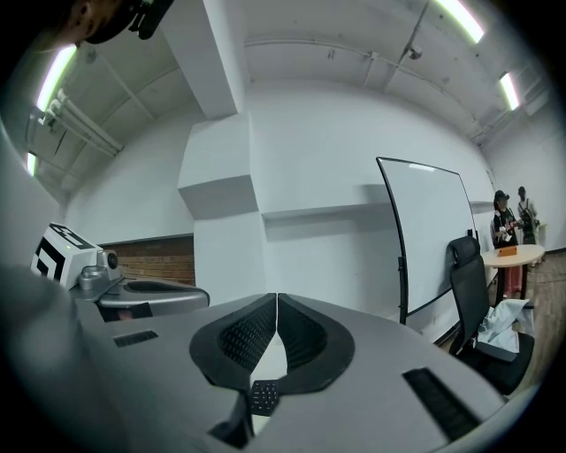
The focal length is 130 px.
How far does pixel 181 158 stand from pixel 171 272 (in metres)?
0.914

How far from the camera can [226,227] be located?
2.285 ft

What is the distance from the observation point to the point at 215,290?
2.095 ft

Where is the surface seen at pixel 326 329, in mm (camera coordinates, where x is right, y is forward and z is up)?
(23, 57, -52)

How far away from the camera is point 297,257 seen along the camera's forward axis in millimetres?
841

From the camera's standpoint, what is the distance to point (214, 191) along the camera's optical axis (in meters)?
0.620

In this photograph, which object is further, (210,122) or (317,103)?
(317,103)

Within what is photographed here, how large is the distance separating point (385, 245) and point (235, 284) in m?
1.012

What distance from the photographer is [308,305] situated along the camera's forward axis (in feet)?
0.297

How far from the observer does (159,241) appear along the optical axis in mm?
877

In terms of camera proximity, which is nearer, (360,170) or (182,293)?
(182,293)

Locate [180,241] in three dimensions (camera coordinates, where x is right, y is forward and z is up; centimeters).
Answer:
(-77.2, 87.3, -10.7)

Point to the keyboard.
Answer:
(264,395)

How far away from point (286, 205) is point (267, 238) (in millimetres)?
263

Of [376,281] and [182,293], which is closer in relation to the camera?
[182,293]

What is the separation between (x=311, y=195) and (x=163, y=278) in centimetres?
128.0

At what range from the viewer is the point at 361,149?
2.684 feet

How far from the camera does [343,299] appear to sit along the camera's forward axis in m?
0.778
